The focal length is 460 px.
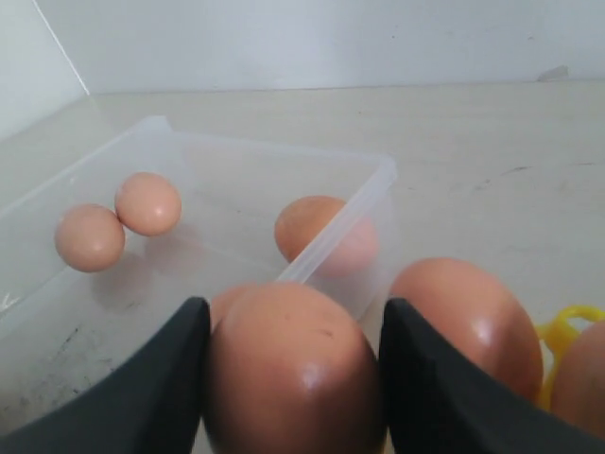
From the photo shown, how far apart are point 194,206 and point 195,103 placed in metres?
0.299

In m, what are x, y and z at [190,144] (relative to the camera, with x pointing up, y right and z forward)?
(0.046, -0.081, 0.342)

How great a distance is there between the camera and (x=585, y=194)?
0.248 meters

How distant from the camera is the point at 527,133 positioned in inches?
12.35

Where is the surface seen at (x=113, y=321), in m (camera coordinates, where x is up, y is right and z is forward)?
(-0.069, -0.113, 0.285)

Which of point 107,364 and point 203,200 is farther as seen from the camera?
point 203,200

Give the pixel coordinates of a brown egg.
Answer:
(293, 369)

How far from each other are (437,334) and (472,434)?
32 mm

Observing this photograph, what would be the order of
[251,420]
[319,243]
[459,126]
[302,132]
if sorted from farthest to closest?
[302,132] > [459,126] > [319,243] > [251,420]

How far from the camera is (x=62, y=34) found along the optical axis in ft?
2.655

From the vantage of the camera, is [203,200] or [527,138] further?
[203,200]

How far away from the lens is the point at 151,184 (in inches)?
12.82

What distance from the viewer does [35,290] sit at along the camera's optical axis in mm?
340

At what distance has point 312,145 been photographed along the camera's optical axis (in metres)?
0.409

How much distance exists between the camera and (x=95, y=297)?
0.314 m

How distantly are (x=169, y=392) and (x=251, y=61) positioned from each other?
52.0cm

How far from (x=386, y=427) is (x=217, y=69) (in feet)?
1.859

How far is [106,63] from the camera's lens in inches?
30.69
